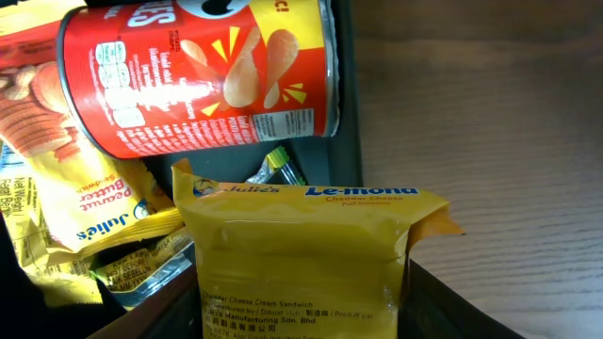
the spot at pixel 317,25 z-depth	11.2 centimeters
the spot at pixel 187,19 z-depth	11.1 centimeters
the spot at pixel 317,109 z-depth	12.3 centimeters
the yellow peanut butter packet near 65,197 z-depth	12.9 centimeters
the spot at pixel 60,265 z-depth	14.8 centimeters
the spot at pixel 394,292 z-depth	7.1 centimeters
